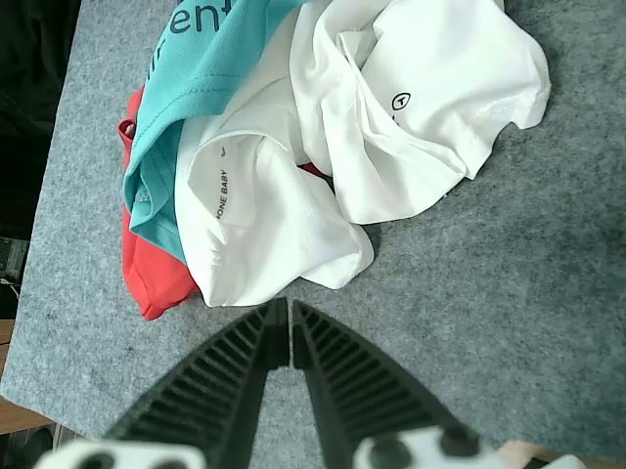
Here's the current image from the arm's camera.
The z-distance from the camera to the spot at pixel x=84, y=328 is 36.7 centimeters.
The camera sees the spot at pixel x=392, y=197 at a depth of 24.1 centimeters.
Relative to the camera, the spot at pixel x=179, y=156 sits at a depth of 22.0 centimeters.
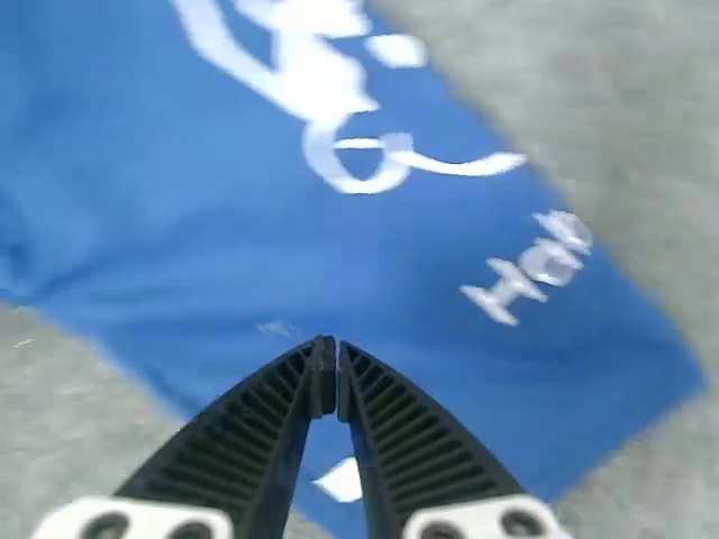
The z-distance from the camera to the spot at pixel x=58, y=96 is 15.8 centimeters.
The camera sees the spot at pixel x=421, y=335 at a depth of 19.1 centimeters.
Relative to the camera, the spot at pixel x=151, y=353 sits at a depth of 18.0 centimeters.
